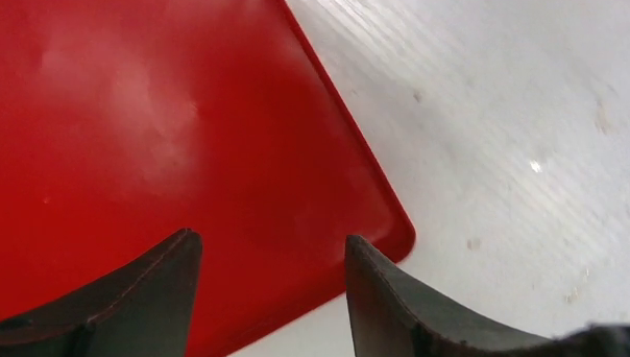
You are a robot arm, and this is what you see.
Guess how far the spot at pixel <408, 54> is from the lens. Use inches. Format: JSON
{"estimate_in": 7.4}

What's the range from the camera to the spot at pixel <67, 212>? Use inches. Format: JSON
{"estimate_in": 7.7}

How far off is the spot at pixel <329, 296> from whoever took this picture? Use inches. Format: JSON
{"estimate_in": 8.7}

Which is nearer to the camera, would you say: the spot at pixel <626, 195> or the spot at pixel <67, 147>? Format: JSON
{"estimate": "spot at pixel <67, 147>"}

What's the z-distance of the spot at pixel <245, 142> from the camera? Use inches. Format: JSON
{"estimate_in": 7.5}

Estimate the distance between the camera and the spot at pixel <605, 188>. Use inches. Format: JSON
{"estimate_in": 8.4}

